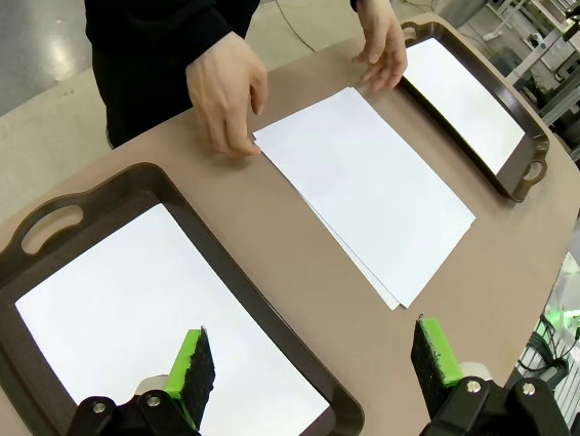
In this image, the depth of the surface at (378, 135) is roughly fifty-five centimetres.
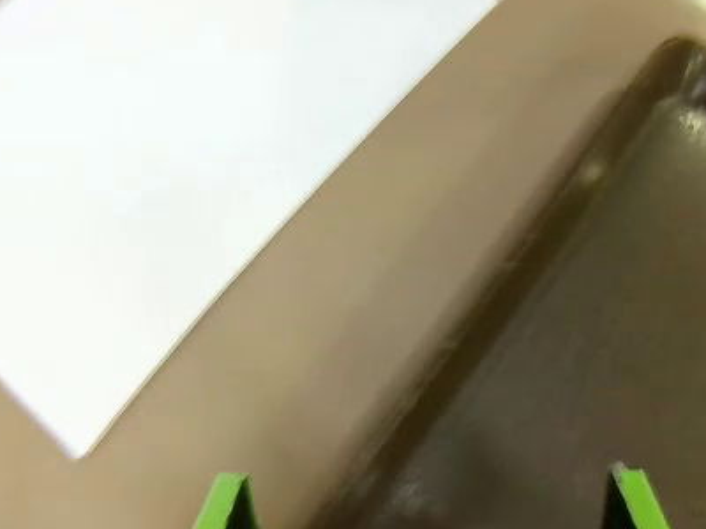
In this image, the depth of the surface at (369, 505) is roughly twenty-four centimetres.
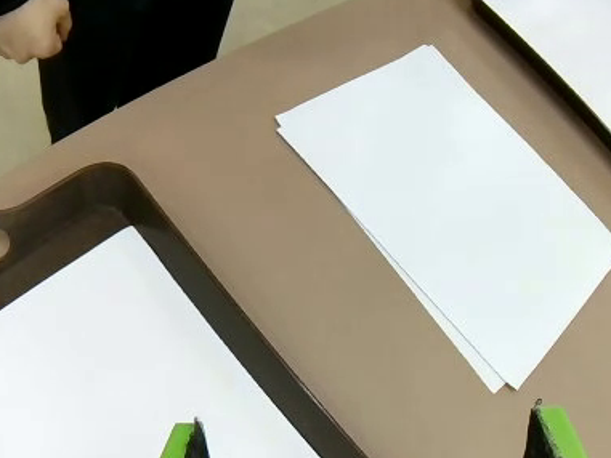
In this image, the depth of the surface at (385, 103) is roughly fifty-three centimetres.
